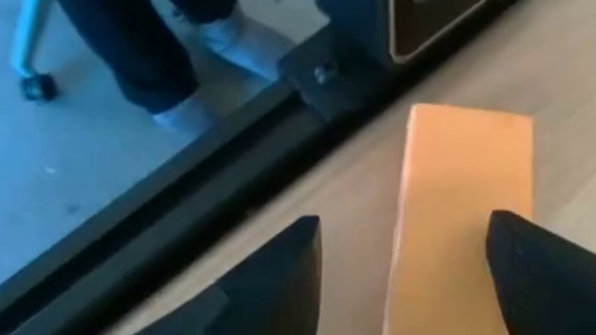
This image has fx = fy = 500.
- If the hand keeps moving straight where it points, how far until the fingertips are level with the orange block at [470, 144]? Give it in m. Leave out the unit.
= 0.017
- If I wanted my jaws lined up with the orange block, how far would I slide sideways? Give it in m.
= 0.014 right
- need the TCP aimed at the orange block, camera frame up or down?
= up
